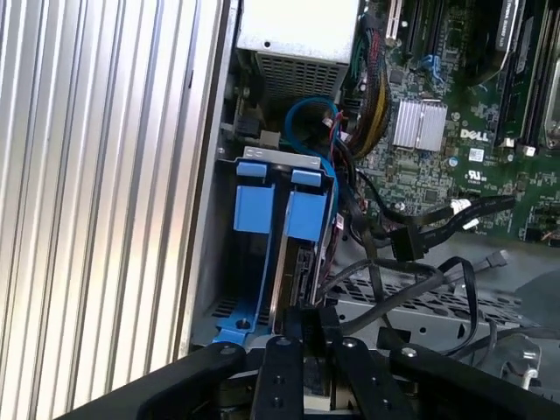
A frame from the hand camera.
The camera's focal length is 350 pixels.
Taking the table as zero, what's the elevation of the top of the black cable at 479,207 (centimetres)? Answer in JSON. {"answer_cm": 21}
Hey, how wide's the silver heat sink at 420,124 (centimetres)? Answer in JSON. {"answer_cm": 4}
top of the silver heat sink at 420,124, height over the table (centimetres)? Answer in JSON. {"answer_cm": 4}
